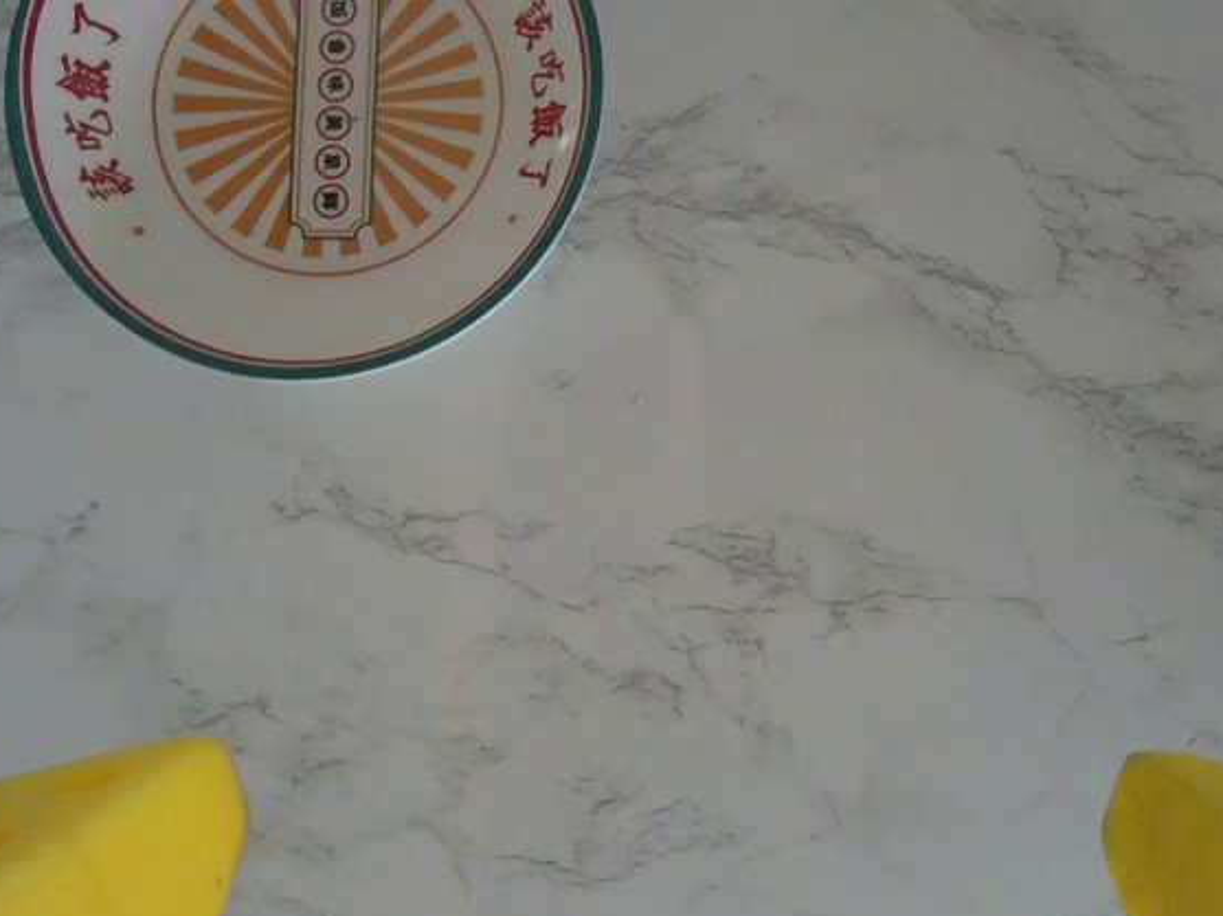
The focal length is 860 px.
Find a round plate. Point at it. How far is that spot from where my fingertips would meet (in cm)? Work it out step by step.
Where the fingertips would meet: at (675, 791), depth ~ 9.5 cm
Round plate: at (297, 187), depth ~ 30.6 cm
Forward = object depth - fingertip depth = 30.6 - 9.5 = 21.1 cm
Right of the fingertips ~ -13.3 cm
Down from the fingertips ~ -15.0 cm
Straight-line distance = sqrt(forward**2 + right**2 + down**2) = sqrt(21.1**2 + (-13.3)**2 + (-15.0)**2) = 29.1 cm
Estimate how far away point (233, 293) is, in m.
0.302
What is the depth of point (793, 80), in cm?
31.0
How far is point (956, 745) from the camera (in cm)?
29.6
